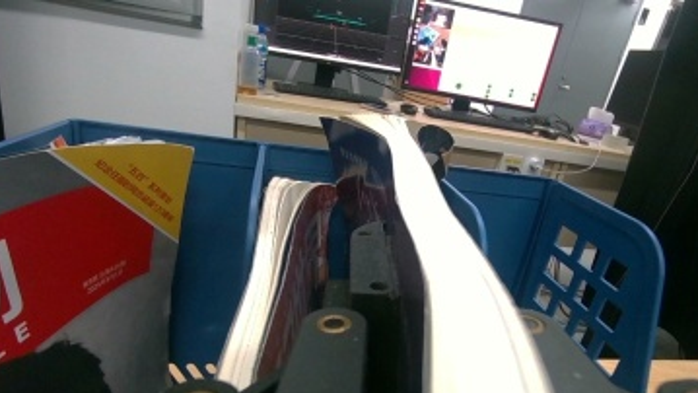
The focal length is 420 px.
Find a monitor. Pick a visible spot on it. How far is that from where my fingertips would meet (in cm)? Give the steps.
Where the fingertips would meet: at (397, 261), depth ≈ 11.4 cm
Monitor: at (481, 49), depth ≈ 172.5 cm
Ahead = object depth - fingertip depth = 172.5 - 11.4 = 161.1 cm
Right of the fingertips ≈ 48.3 cm
Down from the fingertips ≈ -76.2 cm
Total distance = √(ahead² + right² + down²) = √(161.1² + 48.3² + (-76.2)²) = 184.6 cm
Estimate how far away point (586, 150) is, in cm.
157.8
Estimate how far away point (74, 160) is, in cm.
14.0
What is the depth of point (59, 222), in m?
0.14
